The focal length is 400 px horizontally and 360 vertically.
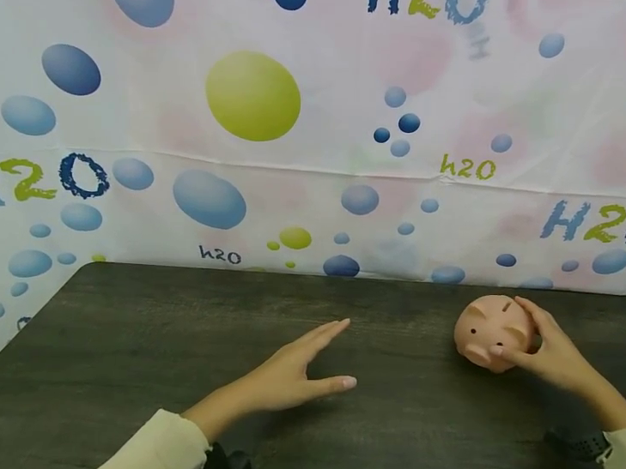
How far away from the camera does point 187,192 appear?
672mm

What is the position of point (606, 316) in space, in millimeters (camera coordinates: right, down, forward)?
(503, 157, 656)

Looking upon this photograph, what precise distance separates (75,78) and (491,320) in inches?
25.70

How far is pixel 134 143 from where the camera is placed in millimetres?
612

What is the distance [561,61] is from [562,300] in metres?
0.466

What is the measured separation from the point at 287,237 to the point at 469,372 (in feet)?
1.200

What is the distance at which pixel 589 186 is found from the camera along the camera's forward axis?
1.808 feet

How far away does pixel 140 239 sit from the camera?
754 mm

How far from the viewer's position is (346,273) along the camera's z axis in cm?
74.8

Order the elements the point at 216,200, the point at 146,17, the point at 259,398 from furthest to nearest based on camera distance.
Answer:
1. the point at 216,200
2. the point at 146,17
3. the point at 259,398

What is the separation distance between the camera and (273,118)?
542 mm

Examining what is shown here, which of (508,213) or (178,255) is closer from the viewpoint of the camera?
(508,213)

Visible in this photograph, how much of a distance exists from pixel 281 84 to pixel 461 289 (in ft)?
1.614

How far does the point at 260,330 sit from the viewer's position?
643 millimetres

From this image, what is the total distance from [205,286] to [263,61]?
423 millimetres

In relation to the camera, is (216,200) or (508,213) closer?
(508,213)

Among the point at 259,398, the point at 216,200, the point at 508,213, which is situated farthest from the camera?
the point at 216,200

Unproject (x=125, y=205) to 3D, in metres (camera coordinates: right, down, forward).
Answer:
(-0.310, -0.055, 0.702)

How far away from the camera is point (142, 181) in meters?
0.664

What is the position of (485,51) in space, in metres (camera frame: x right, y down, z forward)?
(0.206, -0.243, 0.456)

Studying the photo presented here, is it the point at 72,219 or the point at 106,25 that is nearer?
the point at 106,25

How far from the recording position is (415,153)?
562 mm

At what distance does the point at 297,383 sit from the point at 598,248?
53.7cm
